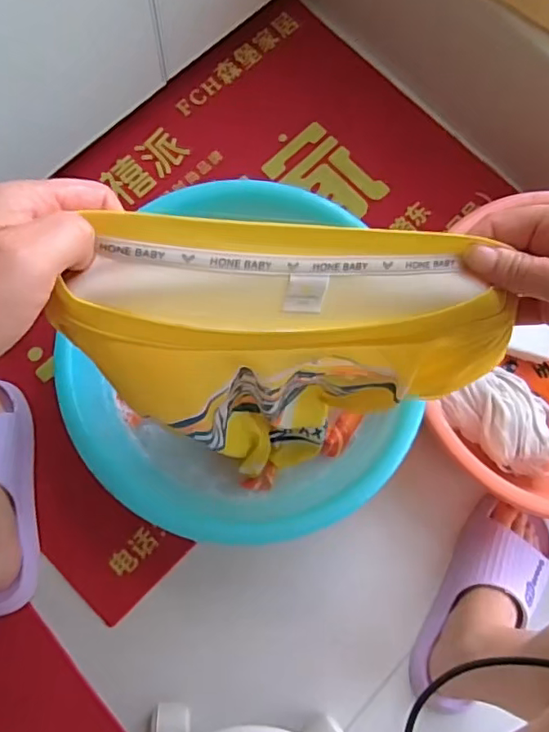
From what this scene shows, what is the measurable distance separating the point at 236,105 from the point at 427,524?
0.629 meters

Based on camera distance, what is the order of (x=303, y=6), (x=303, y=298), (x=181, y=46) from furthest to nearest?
(x=303, y=6)
(x=181, y=46)
(x=303, y=298)

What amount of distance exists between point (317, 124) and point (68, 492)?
600mm

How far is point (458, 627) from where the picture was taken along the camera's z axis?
0.606 meters

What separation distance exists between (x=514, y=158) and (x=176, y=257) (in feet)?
2.603

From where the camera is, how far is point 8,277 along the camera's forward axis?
20.2 centimetres

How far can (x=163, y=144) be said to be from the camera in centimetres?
77.1

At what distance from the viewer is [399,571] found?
665 millimetres

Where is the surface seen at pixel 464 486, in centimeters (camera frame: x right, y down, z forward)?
(23.0, 14.6, 67.3)

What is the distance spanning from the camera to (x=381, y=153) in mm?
799

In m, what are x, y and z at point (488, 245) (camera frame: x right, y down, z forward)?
(0.111, -0.062, 0.288)

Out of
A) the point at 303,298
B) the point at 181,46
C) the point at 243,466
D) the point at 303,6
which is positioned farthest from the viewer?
the point at 303,6

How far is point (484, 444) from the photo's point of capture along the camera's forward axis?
674mm

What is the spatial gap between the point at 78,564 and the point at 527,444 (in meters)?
0.537

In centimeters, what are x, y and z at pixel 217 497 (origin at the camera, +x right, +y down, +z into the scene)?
(-6.2, 14.4, 60.8)

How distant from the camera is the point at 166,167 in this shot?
0.766 meters

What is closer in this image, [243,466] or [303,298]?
[303,298]

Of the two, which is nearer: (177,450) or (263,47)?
(177,450)

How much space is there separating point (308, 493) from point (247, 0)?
0.694 metres

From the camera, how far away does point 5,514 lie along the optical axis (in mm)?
596

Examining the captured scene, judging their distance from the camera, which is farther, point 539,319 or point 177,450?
point 177,450

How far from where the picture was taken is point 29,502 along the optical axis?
63.5 centimetres

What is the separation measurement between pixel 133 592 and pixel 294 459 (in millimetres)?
244
